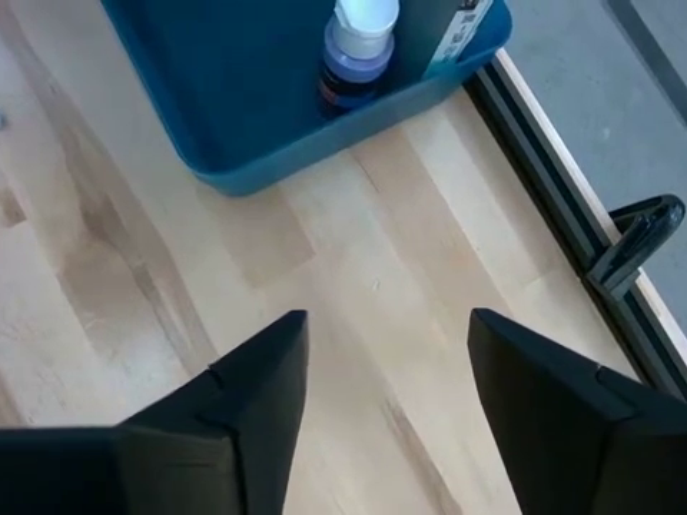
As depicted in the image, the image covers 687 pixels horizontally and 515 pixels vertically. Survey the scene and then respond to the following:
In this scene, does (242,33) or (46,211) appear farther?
(242,33)

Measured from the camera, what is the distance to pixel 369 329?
0.896ft

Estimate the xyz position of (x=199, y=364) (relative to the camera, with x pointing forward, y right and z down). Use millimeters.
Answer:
(259, -79, 59)

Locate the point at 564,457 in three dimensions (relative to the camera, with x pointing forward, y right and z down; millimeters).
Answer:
(67, 33, 29)

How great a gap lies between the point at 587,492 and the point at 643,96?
1.57 metres

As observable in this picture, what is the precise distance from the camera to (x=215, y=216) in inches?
10.75

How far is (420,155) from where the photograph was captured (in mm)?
294

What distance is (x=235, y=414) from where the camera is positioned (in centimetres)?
6.2

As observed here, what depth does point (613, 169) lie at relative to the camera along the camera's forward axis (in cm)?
124.8

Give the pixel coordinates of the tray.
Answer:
(258, 158)

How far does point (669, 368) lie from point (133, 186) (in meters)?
0.34

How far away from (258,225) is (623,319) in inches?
8.92

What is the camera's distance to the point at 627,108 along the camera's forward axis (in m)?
1.29

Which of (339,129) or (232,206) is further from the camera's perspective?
(232,206)

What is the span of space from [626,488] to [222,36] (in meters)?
0.31

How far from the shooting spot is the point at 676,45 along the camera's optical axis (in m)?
1.35

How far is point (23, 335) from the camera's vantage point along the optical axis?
0.25 meters

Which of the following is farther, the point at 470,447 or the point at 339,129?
the point at 470,447
